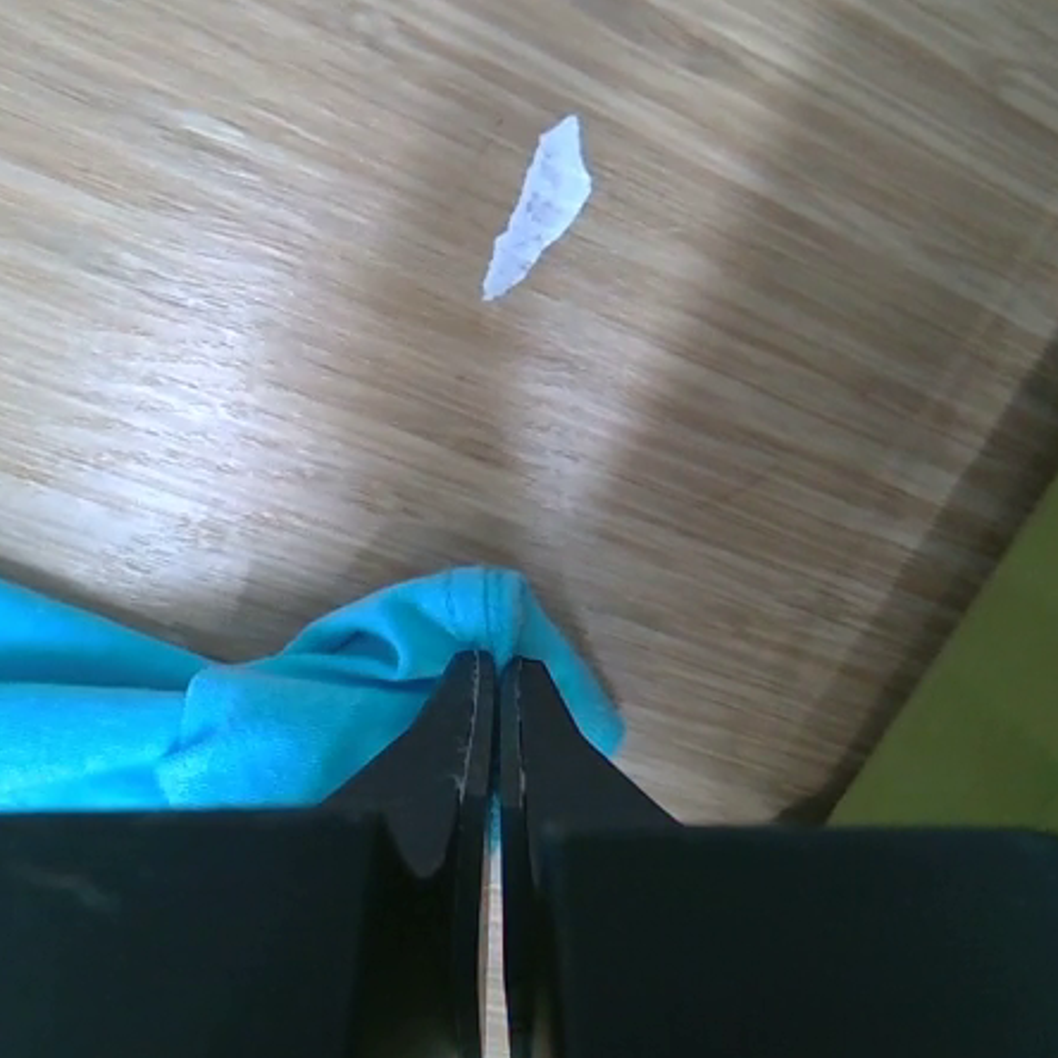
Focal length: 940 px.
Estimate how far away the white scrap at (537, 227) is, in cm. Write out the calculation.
Real size ≈ 2.6 cm
Endpoints: (511, 289), (580, 130)
Apparent size = √((580 − 511)² + (289 − 130)²) = 173 px
Distance from the camera = focal length × real size / apparent size = 940 × 2.6 / 173 = 14.1 cm
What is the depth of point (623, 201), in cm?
14.5
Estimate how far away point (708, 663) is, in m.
0.179
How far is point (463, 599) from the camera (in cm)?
15.2
